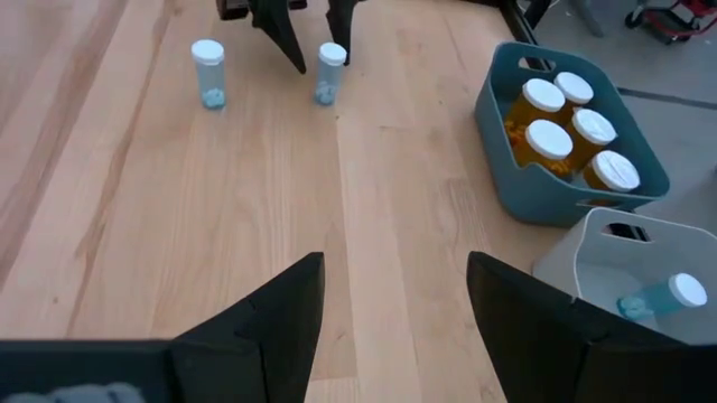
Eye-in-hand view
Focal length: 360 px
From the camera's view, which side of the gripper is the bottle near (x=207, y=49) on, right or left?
left
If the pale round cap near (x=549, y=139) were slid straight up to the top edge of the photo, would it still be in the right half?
yes
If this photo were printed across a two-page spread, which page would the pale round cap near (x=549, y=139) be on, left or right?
right
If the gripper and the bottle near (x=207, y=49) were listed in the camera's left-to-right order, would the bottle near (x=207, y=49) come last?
no
